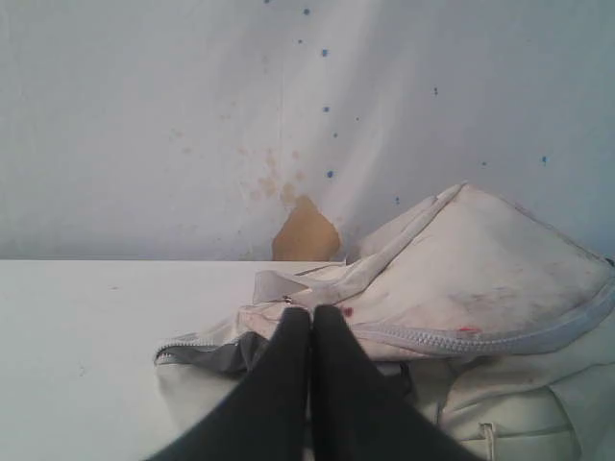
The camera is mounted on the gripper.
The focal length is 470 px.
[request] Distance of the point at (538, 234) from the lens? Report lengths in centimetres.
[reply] 50.6 cm
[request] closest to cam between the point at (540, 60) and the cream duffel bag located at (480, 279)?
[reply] the cream duffel bag located at (480, 279)
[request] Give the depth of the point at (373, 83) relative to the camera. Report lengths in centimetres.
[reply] 70.9 cm
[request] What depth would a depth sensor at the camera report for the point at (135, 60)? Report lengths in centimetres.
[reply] 69.8 cm
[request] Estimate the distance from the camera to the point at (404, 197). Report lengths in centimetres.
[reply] 76.3 cm
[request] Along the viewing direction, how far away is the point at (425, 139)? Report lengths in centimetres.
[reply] 73.5 cm
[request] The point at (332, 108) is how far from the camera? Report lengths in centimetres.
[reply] 72.1 cm
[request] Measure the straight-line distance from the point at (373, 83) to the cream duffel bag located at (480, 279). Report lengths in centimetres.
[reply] 41.7 cm
